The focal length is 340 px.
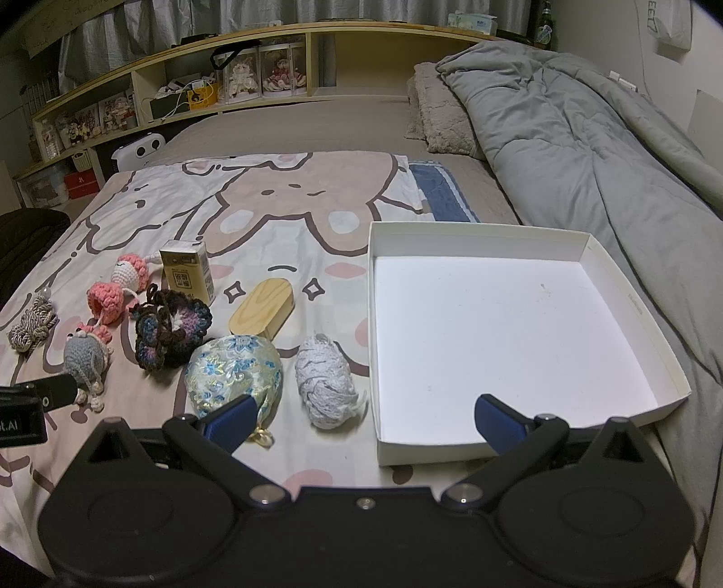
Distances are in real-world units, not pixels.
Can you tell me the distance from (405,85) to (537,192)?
0.995m

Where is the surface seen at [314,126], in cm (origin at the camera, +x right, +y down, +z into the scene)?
(-15.8, -53.3, 84.3)

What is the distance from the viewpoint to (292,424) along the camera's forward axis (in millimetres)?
269

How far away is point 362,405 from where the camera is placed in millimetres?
284

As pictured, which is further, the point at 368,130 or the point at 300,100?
the point at 300,100

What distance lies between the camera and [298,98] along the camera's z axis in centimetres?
100.4

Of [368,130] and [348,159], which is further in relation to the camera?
[368,130]

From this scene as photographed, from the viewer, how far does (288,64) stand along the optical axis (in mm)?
954

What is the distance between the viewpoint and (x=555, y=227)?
0.458 metres

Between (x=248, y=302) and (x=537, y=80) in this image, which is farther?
(x=537, y=80)

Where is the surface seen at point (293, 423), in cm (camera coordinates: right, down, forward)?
(-6.4, 9.3, 27.0)

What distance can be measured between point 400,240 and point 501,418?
328mm

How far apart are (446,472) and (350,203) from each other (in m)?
0.421

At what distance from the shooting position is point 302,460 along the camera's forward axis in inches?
9.72

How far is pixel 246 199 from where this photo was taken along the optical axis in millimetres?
529

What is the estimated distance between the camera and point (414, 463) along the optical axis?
0.241 m

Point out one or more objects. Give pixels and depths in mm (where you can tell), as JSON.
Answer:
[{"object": "crumpled grey duvet", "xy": [588, 149], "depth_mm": 507}, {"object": "lace roll", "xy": [323, 382]}, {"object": "empty white tray", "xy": [633, 312], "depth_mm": 313}]

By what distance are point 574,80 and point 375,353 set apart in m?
0.903
